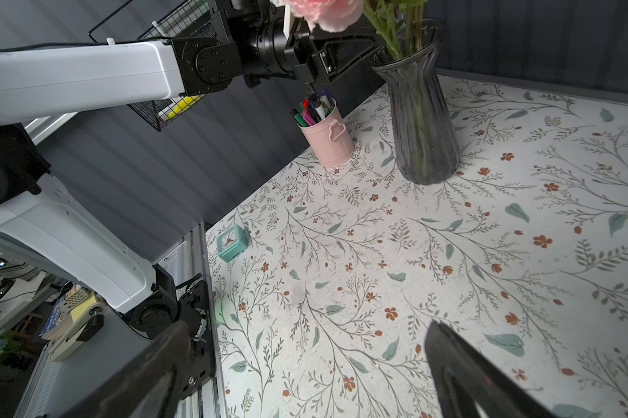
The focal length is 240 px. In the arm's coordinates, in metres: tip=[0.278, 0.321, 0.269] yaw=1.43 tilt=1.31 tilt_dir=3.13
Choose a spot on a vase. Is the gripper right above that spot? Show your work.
Vase: pixel (427, 149)
Where the gripper would land: below the picture
Gap right in the picture ≈ 0.111 m
Gap up in the picture ≈ 0.290 m
Picture right, in the arm's axes = (cos(yaw), sin(yaw)) = (cos(1.43), sin(1.43)) = (0.140, 0.990)
Picture up, in the arm's axes = (-sin(yaw), cos(yaw)) = (-0.990, 0.140)
Move = gap right × picture right + gap up × picture up = 0.111 × (0.140, 0.990) + 0.290 × (-0.990, 0.140) = (-0.272, 0.150) m
Target = tip + move = (0.278, 0.321) + (-0.272, 0.150) = (0.006, 0.471) m
Length of the move = √((-0.272)² + 0.150²) = 0.311 m
Lined up (within 0.02 m)? 0.311 ≥ 0.02, so no
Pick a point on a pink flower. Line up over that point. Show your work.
Pink flower: pixel (330, 4)
Where the gripper would land: below the picture
Gap right in the picture ≈ 0.044 m
Gap up in the picture ≈ 0.176 m
Picture right, in the arm's axes = (cos(yaw), sin(yaw)) = (cos(1.43), sin(1.43)) = (0.140, 0.990)
Picture up, in the arm's axes = (-sin(yaw), cos(yaw)) = (-0.990, 0.140)
Move = gap right × picture right + gap up × picture up = 0.044 × (0.140, 0.990) + 0.176 × (-0.990, 0.140) = (-0.168, 0.068) m
Target = tip + move = (0.278, 0.321) + (-0.168, 0.068) = (0.110, 0.389) m
Length of the move = √((-0.168)² + 0.068²) = 0.181 m
Lined up before moving (within 0.02 m)? 0.181 ≥ 0.02, so no
